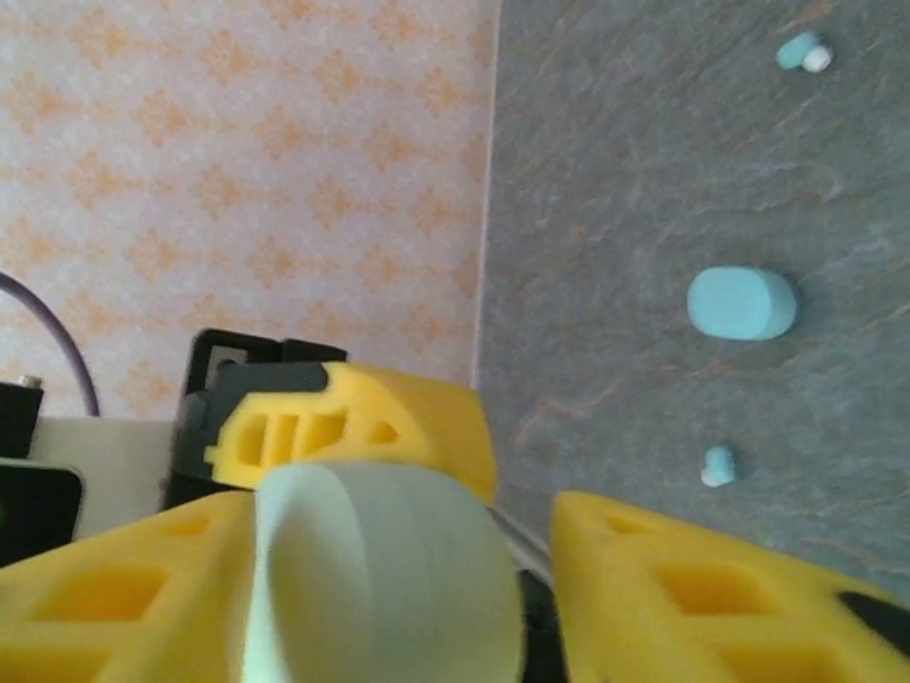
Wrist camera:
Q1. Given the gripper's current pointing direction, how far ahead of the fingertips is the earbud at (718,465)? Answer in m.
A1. 0.228 m from the fingertips.

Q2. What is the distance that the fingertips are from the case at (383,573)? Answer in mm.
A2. 17 mm from the fingertips.

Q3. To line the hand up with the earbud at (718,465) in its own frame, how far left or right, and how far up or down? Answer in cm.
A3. Shift 18.5 cm right and 19.5 cm down.

